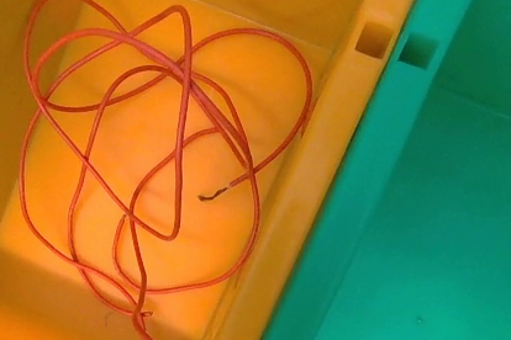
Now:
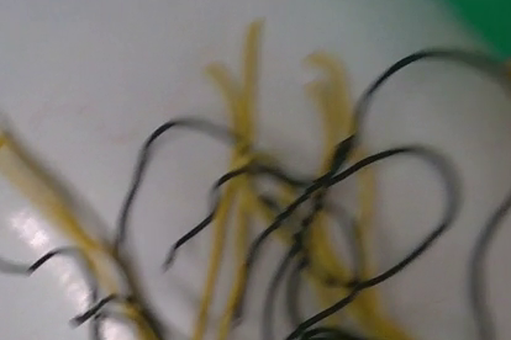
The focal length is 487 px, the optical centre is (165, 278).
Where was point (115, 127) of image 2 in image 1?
out of view
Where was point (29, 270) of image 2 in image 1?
out of view
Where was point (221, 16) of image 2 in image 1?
out of view
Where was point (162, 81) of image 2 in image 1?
out of view
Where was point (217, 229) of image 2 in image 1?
out of view
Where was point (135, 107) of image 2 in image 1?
out of view
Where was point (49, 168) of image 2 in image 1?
out of view
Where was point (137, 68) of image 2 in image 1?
out of view
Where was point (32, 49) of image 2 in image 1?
out of view
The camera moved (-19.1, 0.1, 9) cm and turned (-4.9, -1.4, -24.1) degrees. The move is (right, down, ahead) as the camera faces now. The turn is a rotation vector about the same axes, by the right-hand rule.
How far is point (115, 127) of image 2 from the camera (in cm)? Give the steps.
Match in image 1: out of view, so can't triangulate
Estimated depth: about 15.7 cm
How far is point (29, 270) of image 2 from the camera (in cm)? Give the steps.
Match in image 1: out of view, so can't triangulate
Estimated depth: about 16.9 cm
